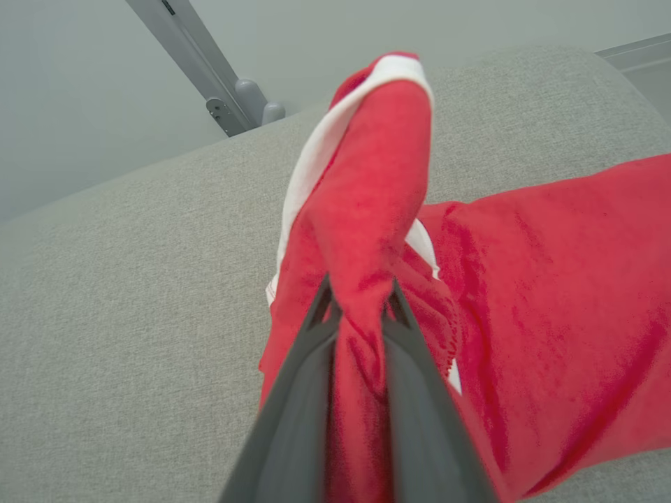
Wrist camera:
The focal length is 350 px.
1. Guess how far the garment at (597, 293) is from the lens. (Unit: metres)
About 0.181 metres.
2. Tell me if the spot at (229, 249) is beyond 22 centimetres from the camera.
yes
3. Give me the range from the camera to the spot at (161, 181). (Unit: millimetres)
Estimated at 365 millimetres.
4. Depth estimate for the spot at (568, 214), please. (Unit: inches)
8.1 inches, roughly.
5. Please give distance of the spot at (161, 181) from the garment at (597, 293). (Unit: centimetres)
It's about 38.5 centimetres.
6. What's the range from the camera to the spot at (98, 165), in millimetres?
Roughly 713 millimetres from the viewpoint.
